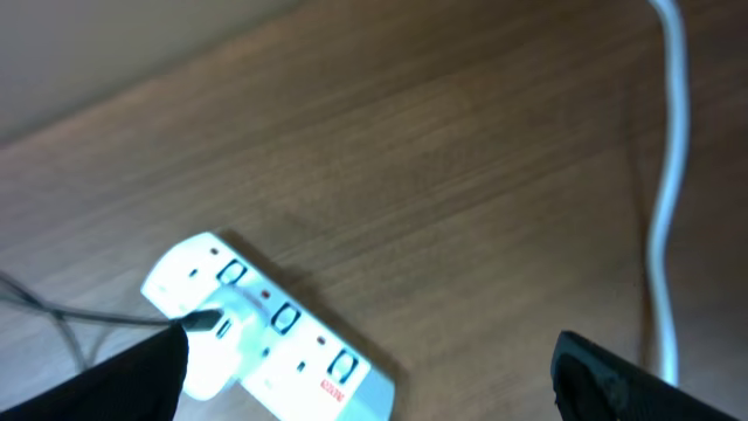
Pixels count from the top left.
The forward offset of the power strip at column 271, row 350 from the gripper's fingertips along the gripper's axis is 5.2 inches.
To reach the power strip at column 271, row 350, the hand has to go left.
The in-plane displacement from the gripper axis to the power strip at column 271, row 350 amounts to 2.8 inches left and 5.3 inches down.
